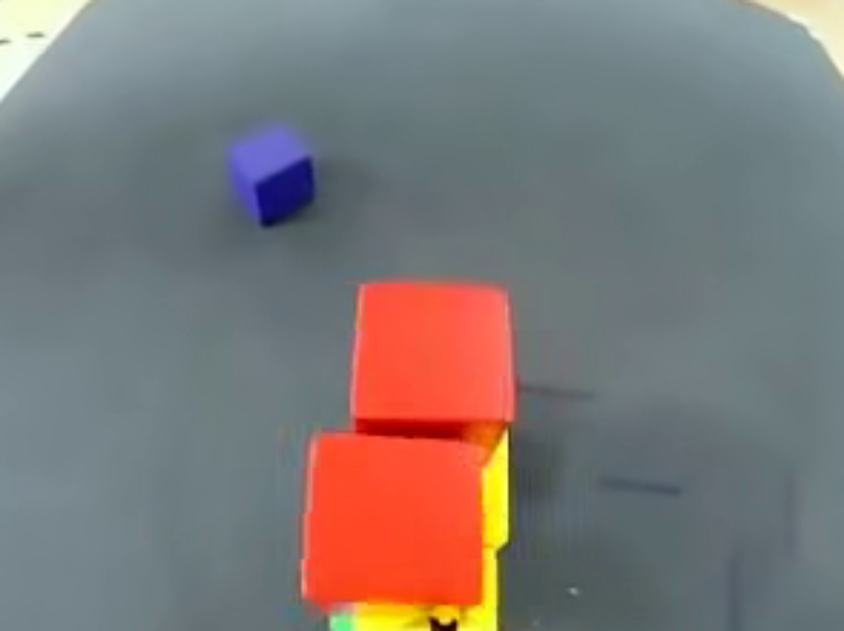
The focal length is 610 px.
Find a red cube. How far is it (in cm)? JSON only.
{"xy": [394, 529], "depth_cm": 9.8}
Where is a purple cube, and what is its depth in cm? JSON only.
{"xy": [271, 164], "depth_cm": 24.5}
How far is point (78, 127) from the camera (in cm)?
28.5
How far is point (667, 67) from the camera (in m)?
0.38
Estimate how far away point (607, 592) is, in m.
0.22
